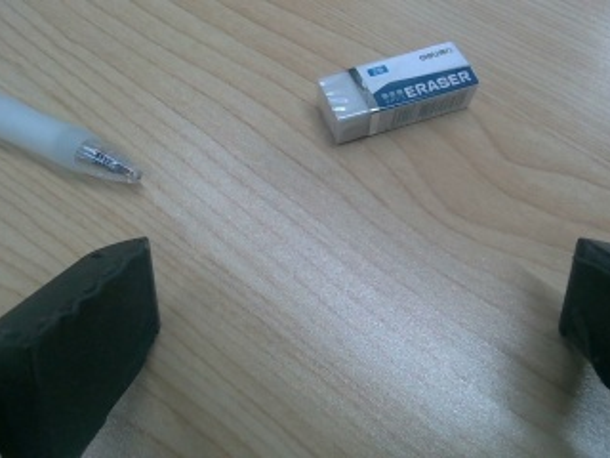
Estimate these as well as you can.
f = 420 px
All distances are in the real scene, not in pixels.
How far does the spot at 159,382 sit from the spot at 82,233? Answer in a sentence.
I'd say 4.5 centimeters.
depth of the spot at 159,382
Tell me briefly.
Roughly 9.3 centimeters.
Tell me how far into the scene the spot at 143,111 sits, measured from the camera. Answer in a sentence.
The spot at 143,111 sits about 12.8 centimeters away.
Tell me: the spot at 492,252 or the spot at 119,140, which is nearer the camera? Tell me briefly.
Should be the spot at 492,252.
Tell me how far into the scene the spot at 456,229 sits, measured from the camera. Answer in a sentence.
The depth is 10.6 centimeters.
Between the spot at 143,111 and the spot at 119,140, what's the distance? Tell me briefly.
Somewhere around 1.2 centimeters.
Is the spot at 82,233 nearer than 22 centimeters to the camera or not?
yes
